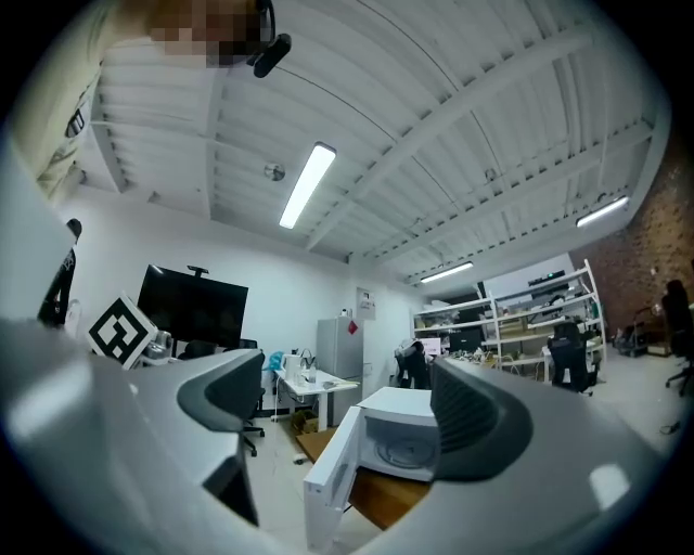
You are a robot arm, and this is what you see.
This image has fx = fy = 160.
| measured depth of the spot at (233, 379) | 0.055 m. |
| camera-to-spot at (235, 379) distance | 0.056 m. |
